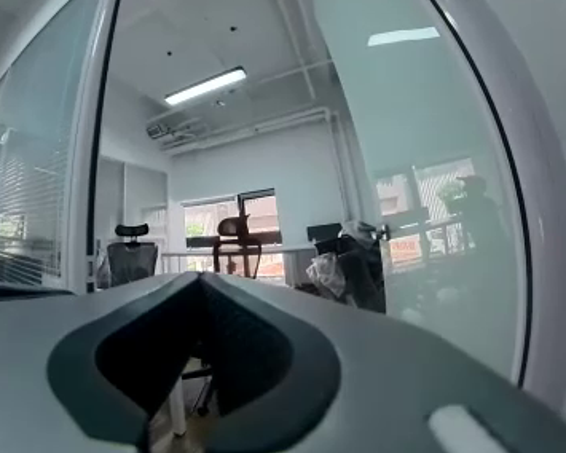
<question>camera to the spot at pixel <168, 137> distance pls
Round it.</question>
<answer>about 437 cm</answer>
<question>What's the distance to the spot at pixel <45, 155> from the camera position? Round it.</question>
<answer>about 58 cm</answer>
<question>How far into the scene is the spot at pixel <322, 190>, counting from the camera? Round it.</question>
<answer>about 424 cm</answer>
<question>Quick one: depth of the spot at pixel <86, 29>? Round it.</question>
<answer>about 52 cm</answer>
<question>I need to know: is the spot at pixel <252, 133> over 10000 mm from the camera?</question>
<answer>no</answer>
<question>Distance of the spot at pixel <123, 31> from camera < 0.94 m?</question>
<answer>no</answer>
